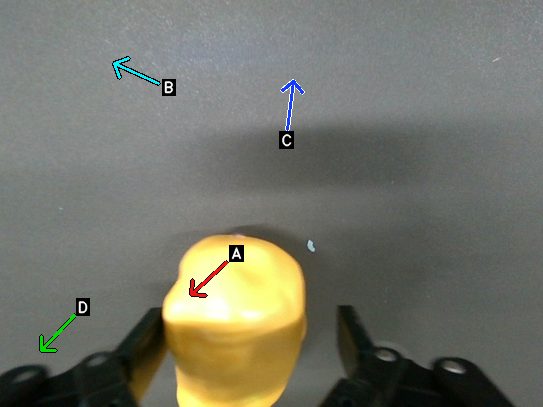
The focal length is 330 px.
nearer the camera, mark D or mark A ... mark A
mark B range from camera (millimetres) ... 143
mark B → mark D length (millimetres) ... 165
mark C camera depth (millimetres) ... 145
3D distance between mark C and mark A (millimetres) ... 99
